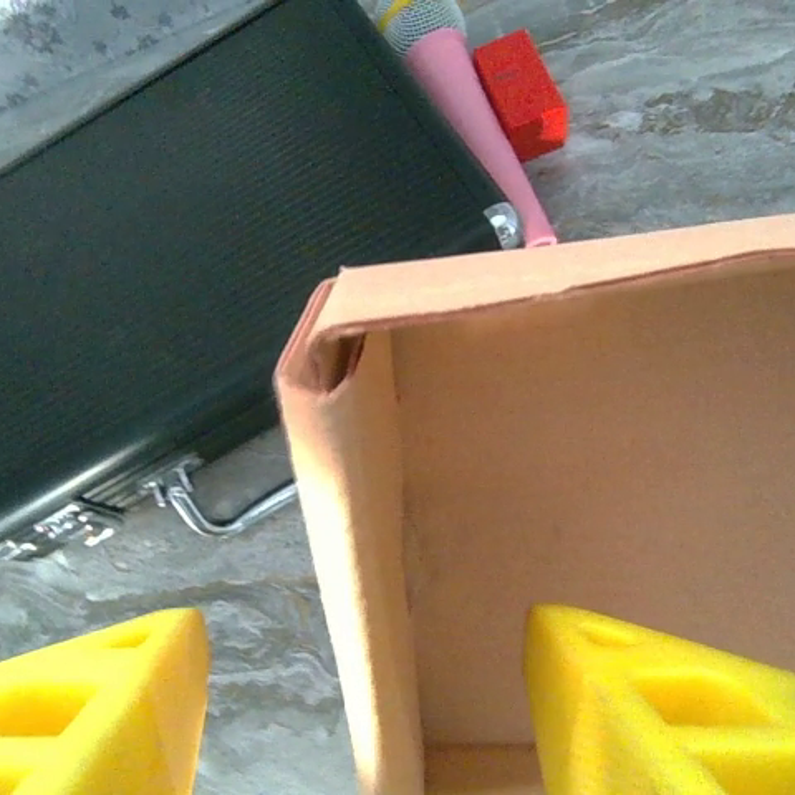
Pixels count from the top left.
Along where the gripper points, the separation between its tips and the red block at column 520, row 91 is 12 inches.
Taken left-right from the claw, the paper box at column 611, row 481 is located 2 inches to the right.
Lining my fingers up with the black case at column 161, row 282 takes a sideways move of 4 inches to the left.
In end-effector coordinates, the vertical delta from the gripper's pointing axis to the red block at column 520, row 91 is 3 inches up.
The forward offset of the black case at column 161, row 282 from the gripper's fingertips along the gripper's pointing direction is 9 inches.
